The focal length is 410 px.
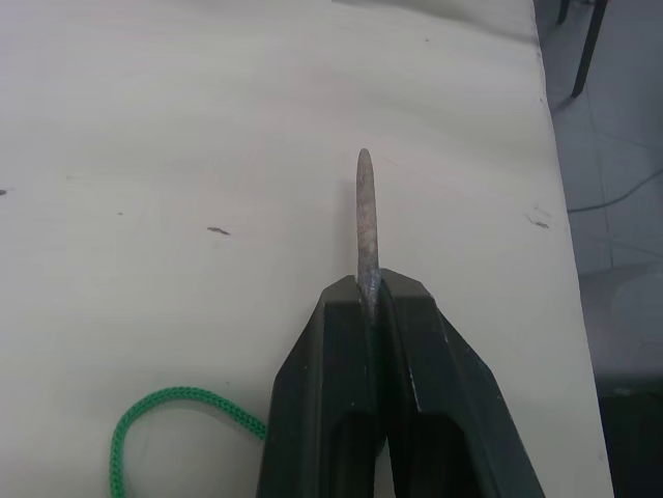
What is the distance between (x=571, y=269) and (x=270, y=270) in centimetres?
8.8

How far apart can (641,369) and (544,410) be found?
225mm

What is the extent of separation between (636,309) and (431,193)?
231 mm

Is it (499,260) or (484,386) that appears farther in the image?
(499,260)

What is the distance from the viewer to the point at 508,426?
0.058 metres

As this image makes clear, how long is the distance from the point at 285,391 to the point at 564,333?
0.273 ft

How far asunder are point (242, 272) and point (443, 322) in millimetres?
56

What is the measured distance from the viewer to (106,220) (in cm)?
11.1

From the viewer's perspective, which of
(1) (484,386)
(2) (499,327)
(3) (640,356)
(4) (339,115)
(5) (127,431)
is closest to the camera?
(1) (484,386)

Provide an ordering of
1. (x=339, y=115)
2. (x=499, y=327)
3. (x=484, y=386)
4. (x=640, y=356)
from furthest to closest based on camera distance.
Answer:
1. (x=640, y=356)
2. (x=339, y=115)
3. (x=499, y=327)
4. (x=484, y=386)

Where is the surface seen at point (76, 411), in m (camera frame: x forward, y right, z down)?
(0.086, -0.054, 0.035)

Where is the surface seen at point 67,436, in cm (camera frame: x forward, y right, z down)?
(8.4, -5.5, 3.9)

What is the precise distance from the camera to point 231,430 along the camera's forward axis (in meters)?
0.087

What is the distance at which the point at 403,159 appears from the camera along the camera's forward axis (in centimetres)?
13.4

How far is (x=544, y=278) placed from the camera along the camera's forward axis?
0.384 ft

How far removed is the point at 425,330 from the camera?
0.225 feet

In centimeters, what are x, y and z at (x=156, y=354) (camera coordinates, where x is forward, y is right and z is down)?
(9.3, -4.0, 2.5)

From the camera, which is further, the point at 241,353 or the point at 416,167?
the point at 416,167

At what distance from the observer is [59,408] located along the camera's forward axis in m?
0.086

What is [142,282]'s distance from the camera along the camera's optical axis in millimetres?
103

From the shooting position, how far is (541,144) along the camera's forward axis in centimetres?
14.9

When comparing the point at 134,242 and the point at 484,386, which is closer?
the point at 484,386

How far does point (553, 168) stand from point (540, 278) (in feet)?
0.160
